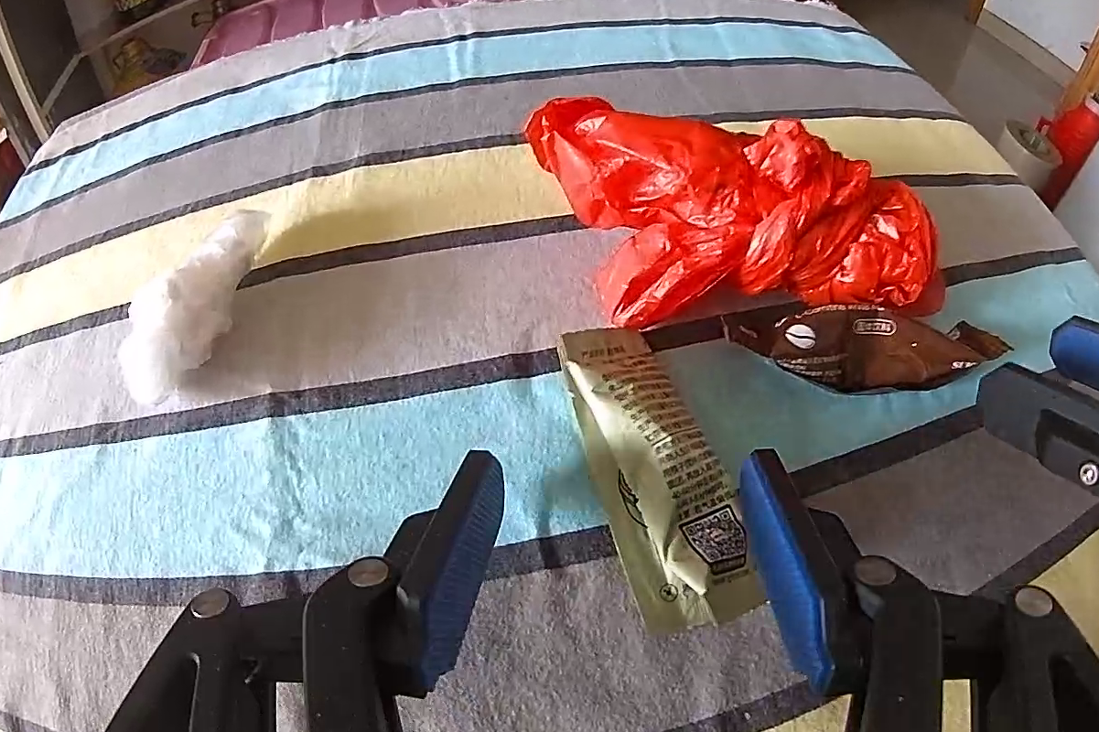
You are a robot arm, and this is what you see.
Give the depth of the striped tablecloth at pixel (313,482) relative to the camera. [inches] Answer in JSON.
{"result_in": 4.9}

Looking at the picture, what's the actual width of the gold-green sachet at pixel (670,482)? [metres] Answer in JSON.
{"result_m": 0.029}

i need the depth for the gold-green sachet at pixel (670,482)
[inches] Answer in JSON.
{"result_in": 4.7}

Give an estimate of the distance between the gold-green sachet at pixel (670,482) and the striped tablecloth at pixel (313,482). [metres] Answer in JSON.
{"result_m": 0.090}

